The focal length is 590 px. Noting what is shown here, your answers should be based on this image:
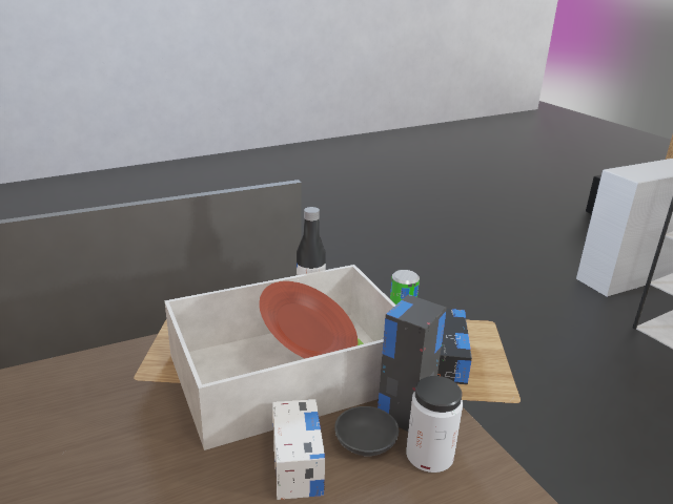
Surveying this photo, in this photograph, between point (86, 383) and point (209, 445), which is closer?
point (209, 445)

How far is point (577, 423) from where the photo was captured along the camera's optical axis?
1.950 metres

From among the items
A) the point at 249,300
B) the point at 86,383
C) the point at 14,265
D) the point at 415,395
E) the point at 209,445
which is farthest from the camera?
the point at 14,265

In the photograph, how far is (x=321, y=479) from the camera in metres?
0.825

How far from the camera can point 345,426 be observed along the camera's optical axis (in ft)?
3.117

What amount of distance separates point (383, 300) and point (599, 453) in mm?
1158

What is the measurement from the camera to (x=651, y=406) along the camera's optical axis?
2.036 meters

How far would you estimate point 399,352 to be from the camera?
90.8 centimetres

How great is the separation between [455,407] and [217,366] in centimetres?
46.1

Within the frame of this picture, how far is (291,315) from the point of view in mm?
1054

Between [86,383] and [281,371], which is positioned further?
[86,383]

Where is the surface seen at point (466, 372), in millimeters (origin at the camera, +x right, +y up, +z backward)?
(231, -214, -1057)

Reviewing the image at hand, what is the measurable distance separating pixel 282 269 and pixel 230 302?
0.492 meters

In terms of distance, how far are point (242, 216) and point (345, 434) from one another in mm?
707

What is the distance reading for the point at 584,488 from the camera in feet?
5.609

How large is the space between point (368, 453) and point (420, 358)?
15.9 cm

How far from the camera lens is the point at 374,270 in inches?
112.34

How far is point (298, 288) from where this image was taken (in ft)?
3.622

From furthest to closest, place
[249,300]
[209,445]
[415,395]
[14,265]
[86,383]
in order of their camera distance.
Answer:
[14,265]
[249,300]
[86,383]
[209,445]
[415,395]

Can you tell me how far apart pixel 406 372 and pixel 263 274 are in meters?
0.747

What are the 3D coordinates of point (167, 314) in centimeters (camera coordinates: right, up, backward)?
(-29.9, -11.1, -105.5)

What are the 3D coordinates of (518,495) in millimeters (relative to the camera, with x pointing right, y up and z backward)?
(262, -349, -853)
